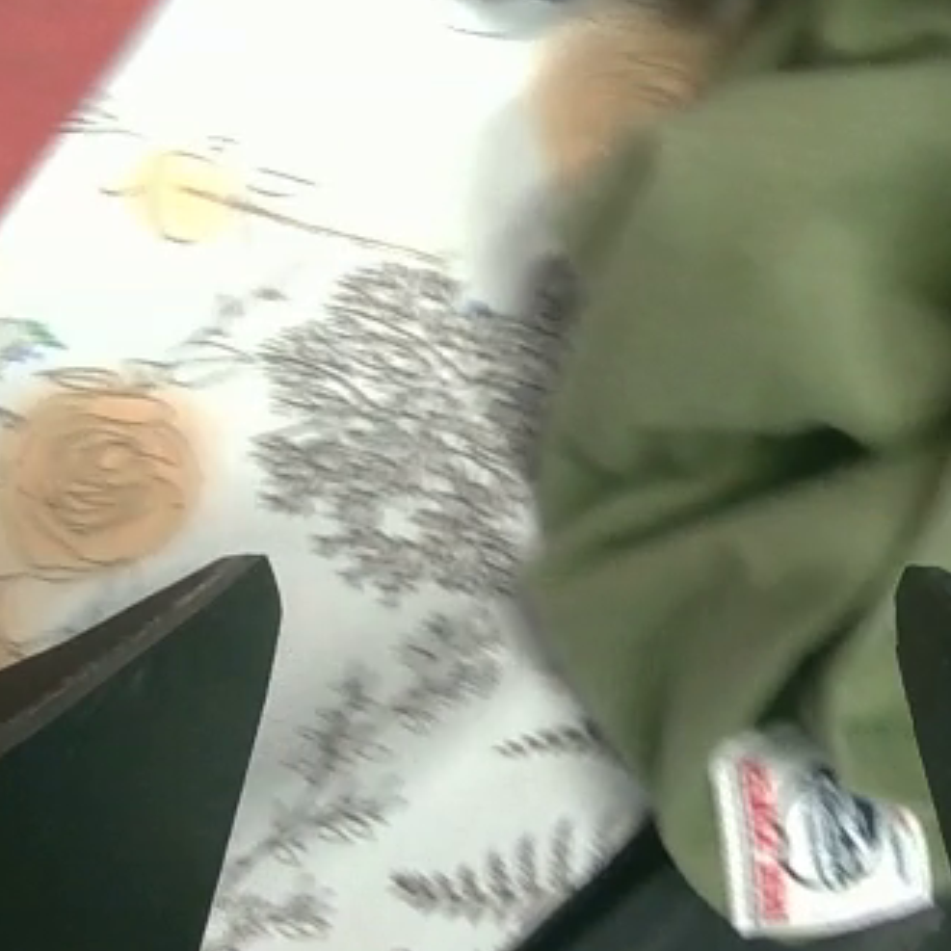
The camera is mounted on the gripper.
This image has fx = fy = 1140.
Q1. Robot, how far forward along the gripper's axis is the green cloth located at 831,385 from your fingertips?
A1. 24 millimetres

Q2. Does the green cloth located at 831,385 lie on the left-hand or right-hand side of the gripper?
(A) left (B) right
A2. B

